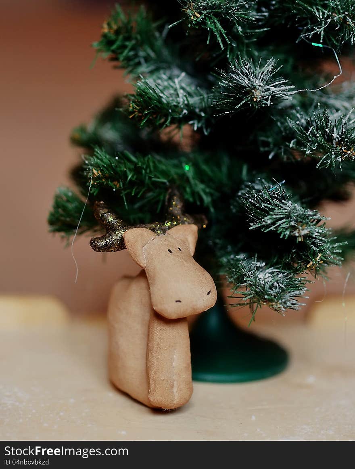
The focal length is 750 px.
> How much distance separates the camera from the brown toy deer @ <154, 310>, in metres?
0.470 m
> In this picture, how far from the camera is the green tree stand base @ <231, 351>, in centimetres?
56.6 cm
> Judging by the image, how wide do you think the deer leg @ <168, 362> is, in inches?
1.1 in
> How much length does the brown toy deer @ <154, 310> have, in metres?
0.131 m
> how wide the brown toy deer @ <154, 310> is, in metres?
0.066 m
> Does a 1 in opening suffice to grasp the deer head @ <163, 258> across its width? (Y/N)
N
